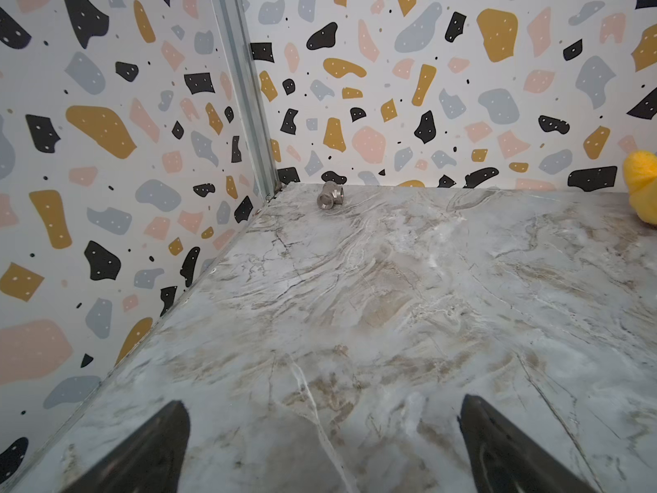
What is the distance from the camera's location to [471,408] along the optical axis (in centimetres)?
8.4

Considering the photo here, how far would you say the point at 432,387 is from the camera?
0.660 feet

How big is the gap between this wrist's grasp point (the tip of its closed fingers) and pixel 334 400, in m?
0.122

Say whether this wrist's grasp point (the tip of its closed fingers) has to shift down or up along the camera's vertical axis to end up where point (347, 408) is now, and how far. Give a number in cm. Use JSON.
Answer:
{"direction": "down", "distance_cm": 5.5}

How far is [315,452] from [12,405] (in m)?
0.265

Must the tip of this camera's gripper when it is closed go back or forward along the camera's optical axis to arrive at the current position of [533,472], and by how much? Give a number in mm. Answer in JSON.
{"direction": "back", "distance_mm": 32}

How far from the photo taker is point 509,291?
266 millimetres

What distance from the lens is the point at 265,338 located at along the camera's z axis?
25.3 cm

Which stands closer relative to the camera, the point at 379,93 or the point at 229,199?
the point at 379,93

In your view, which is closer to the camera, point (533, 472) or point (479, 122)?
point (533, 472)

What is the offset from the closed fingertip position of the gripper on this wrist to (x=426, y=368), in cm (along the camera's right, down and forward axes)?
(7.9, 3.5, 12.2)

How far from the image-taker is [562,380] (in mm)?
196

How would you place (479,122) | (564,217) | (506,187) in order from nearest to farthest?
(564,217) < (479,122) < (506,187)

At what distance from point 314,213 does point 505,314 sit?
0.910 ft

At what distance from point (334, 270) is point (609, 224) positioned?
33.0 centimetres

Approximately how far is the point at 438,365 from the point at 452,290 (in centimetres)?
8.5

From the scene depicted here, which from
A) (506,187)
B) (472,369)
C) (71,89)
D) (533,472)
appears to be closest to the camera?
(533,472)

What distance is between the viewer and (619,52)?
1.140 ft

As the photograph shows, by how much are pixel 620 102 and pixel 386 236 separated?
34.3cm

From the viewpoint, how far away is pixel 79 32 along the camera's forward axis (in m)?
0.266

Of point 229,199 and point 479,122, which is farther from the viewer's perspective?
point 229,199

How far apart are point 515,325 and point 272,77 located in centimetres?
47.6

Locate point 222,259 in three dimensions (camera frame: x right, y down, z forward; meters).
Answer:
(-0.139, 0.017, 0.359)

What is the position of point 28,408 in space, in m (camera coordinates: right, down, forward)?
(-0.266, 0.133, 0.233)

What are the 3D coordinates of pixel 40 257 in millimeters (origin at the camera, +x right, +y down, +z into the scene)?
(-257, 9, 242)

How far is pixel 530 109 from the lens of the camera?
399 millimetres

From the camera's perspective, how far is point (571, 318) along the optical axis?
0.236 metres
